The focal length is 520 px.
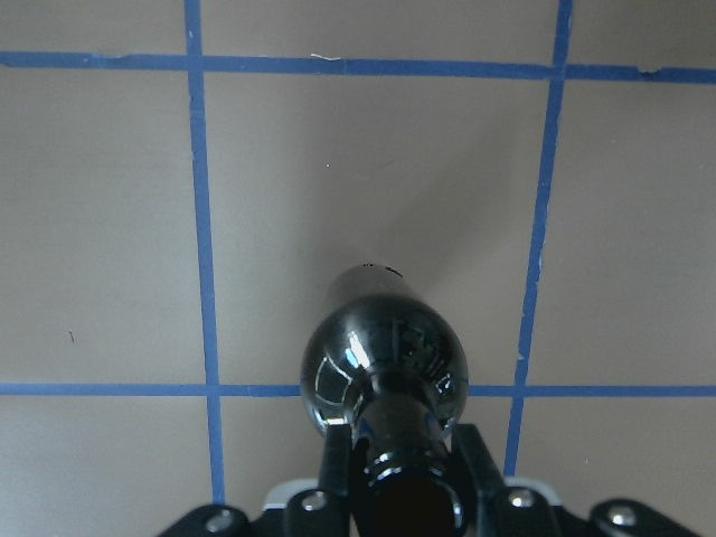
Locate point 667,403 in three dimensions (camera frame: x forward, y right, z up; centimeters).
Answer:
(41.9, 24.7, -11.0)

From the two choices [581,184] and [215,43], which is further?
[581,184]

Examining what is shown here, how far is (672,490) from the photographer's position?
442 mm

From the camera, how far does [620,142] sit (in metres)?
0.361

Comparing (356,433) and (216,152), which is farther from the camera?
(216,152)

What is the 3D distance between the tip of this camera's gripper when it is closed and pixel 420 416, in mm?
17

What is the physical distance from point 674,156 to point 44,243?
45.2 centimetres

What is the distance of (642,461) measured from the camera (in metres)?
0.433

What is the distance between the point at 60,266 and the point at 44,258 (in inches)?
0.50

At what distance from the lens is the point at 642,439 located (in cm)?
42.7

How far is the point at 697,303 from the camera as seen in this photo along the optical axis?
396 millimetres

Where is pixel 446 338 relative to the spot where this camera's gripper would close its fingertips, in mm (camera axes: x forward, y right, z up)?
(81, 27, 25)

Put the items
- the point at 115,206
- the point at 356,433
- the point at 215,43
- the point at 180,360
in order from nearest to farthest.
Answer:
the point at 356,433
the point at 215,43
the point at 115,206
the point at 180,360

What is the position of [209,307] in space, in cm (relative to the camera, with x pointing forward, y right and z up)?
(38.5, -11.4, -2.9)

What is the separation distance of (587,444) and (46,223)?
0.451 meters

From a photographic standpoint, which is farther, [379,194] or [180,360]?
[180,360]

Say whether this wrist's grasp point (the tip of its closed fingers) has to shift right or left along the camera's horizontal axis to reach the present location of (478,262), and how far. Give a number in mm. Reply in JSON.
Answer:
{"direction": "right", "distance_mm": 73}

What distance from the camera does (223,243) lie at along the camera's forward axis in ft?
1.222

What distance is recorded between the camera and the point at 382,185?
365mm

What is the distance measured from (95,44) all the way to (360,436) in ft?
1.026

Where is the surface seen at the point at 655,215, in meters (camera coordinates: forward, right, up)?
(0.376, 0.213, 0.038)

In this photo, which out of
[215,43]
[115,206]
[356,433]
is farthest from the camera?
[115,206]

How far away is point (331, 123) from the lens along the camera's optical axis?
0.352 m

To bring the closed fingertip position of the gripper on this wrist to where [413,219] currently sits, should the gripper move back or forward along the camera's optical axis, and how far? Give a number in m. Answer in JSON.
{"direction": "forward", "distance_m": 0.211}

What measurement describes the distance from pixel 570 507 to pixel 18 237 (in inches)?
19.16

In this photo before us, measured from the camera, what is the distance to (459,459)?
0.471 feet

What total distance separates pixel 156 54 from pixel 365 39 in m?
0.137
